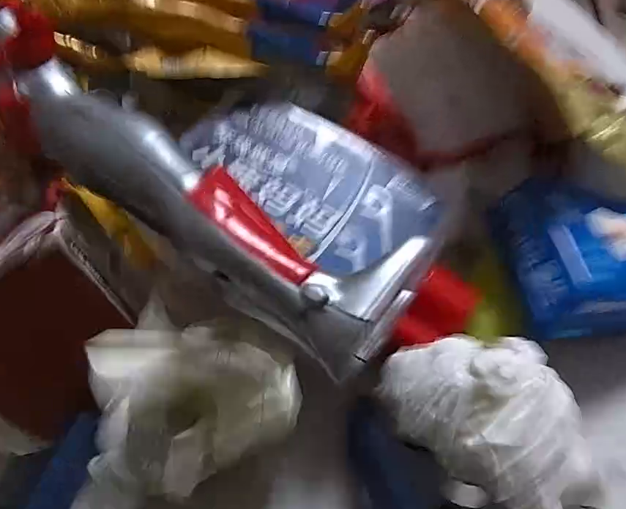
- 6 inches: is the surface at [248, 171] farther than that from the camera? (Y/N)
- N
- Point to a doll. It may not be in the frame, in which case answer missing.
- missing
